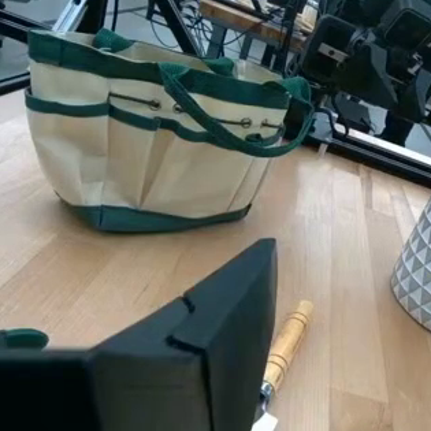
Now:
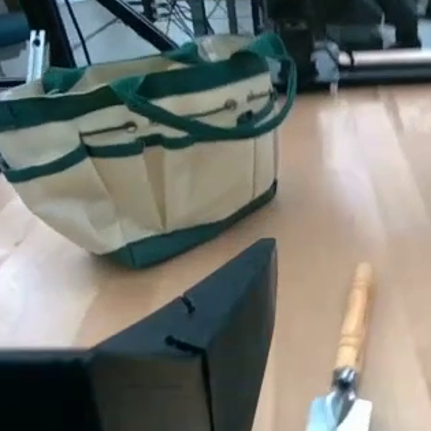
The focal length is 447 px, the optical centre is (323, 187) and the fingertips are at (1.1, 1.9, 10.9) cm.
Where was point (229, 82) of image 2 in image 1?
[251, 104]
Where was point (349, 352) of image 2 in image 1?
[275, 370]
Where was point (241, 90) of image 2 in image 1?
[258, 115]
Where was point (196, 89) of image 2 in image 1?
[223, 97]
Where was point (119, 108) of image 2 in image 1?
[154, 86]
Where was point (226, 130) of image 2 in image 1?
[240, 140]
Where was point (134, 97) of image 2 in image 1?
[175, 82]
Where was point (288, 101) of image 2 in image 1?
[297, 139]
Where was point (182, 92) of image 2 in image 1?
[211, 95]
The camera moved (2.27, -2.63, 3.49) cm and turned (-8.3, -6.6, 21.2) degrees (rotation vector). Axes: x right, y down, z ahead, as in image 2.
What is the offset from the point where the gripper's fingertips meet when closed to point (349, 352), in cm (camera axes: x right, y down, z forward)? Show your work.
In image 1: (275, 370)
Lens distortion: small
With the camera's turn undone = (275, 370) rotated by (8.3, 6.6, -21.2) degrees = (381, 295)
Parallax in y = 295 − 352 = -57 px
Pixels from centre = 295 − 187 = 108 px
Depth = (focal length × move down − pixels from centre × move ahead) / parallax = (447 × (-2.63) − 108 × 3.49) / (-57) = (-1175.61 − 376.92) / (-57) = -1552.53 / (-57) = 27.2 cm
Right of the camera = (x − centre x) × depth / focal length = (349 − 323) × 27.2 / 447 = 1.6 cm
Down from the camera = (y − centre y) × depth / focal length = (352 − 187) × 27.2 / 447 = 10.0 cm
Offset = (right, down, depth) − fingertips = (1.6, 10.0, 27.2) − (1.1, 1.9, 10.9) = (0.5, 8.1, 16.3) cm
Between the fingers? no
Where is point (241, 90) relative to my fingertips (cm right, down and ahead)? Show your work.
In image 1: (258, 115)
Lens distortion: small
With the camera's turn undone = (258, 115) rotated by (8.3, 6.6, -21.2) degrees = (274, 69)
Parallax in x = 274 − 241 = 33 px
Pixels from centre = 274 − 323 = -49 px
Depth = (focal length × move right − pixels from centre × move ahead) / parallax = (447 × 2.27 − (-49) × 3.49) / 33 = (1014.69 − (-171.01)) / 33 = 1185.7 / 33 = 35.9 cm
Right of the camera = (x − centre x) × depth / focal length = (241 − 323) × 35.9 / 447 = -6.6 cm
Down from the camera = (y − centre y) × depth / focal length = (90 − 187) × 35.9 / 447 = -7.8 cm
Offset = (right, down, depth) − fingertips = (-6.6, -7.8, 35.9) − (1.1, 1.9, 10.9) = (-7.7, -9.7, 25.0) cm
Between the fingers? no
